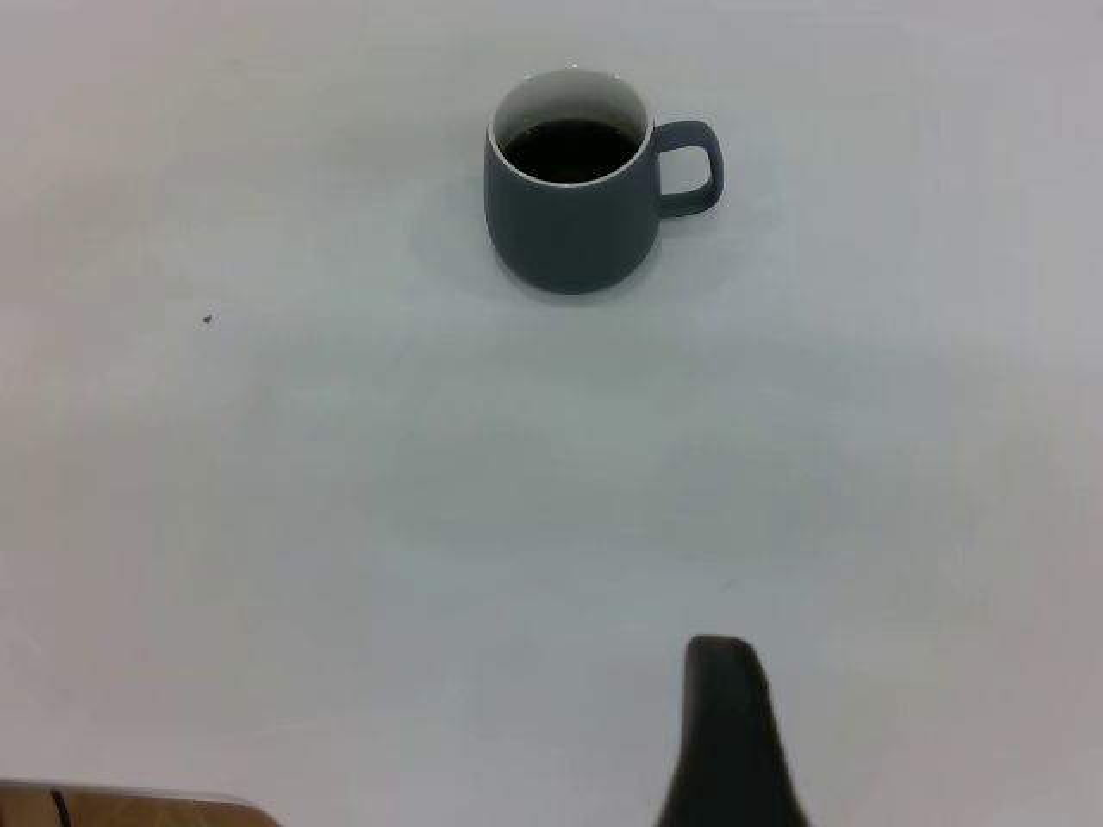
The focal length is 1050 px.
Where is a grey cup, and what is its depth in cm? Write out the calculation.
Position in the image: (574, 205)
Endpoints: (604, 73), (604, 288)
Apparent size = 288 − 73 = 215 px
True size ≈ 11.2 cm
Depth = focal length × true size ÷ apparent size = 1050 × 11.2 ÷ 215 = 54.7 cm
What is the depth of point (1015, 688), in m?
0.469
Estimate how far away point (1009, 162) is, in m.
0.625
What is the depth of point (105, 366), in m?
0.559
